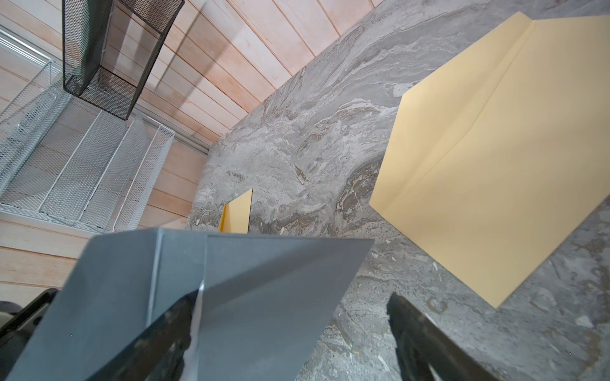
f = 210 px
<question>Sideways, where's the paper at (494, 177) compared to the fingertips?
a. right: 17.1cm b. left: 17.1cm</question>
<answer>a. right: 17.1cm</answer>
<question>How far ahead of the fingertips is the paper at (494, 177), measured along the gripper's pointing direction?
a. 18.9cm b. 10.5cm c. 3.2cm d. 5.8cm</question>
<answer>b. 10.5cm</answer>
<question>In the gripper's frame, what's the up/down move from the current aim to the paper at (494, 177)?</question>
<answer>up: 1.4cm</answer>
